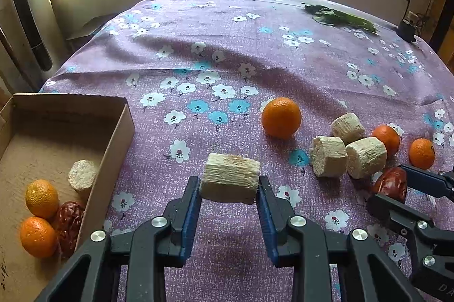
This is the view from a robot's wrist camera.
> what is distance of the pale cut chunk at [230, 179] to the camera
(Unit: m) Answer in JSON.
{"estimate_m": 0.106}
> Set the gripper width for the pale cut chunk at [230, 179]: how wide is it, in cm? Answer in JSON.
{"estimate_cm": 2.9}
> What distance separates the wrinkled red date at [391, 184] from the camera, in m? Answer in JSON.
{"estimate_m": 0.114}
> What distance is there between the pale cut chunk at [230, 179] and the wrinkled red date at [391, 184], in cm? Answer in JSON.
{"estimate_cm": 12.1}
